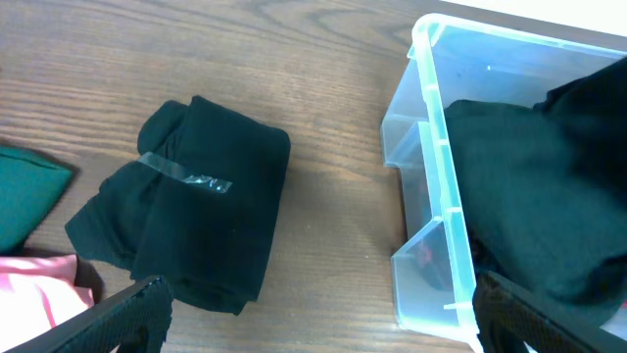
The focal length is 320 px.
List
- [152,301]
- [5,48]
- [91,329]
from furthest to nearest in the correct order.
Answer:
[5,48]
[152,301]
[91,329]

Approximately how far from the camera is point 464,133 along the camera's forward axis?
0.848ft

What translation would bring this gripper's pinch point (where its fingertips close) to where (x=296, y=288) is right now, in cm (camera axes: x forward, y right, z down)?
(19.6, -1.7, 6.8)

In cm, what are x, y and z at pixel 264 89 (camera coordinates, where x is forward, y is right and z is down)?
(38.2, -6.3, -10.5)

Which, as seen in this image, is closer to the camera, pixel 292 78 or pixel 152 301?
pixel 152 301

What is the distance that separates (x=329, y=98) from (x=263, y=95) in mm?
82

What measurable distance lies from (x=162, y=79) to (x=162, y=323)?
336 millimetres

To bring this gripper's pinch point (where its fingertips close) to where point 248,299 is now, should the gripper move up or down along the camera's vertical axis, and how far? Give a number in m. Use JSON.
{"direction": "down", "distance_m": 0.063}

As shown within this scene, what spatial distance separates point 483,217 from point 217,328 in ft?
0.755

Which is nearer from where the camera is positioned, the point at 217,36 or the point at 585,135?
the point at 585,135

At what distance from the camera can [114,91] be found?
34.1 centimetres

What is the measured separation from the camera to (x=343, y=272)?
30.6 centimetres

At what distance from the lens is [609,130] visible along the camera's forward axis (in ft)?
0.783

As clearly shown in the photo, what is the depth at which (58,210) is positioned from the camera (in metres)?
0.279

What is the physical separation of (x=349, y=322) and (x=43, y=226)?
280 mm

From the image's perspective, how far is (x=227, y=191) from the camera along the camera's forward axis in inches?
10.69

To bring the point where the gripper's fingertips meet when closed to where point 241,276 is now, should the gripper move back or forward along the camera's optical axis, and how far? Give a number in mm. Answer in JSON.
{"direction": "forward", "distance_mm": 153}

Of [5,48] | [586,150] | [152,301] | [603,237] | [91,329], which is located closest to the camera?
[91,329]

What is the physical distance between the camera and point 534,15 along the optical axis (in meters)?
0.559

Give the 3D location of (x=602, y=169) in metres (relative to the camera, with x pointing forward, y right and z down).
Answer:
(0.241, 0.220, -0.006)

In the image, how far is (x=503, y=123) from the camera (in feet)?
0.866

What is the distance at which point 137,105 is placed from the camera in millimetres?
340

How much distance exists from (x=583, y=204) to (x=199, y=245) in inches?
11.50

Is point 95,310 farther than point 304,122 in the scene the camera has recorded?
No

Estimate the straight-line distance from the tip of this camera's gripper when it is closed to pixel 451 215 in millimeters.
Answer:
126

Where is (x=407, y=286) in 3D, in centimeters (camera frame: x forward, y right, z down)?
(27.3, 7.8, 9.4)

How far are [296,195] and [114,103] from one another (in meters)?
0.217
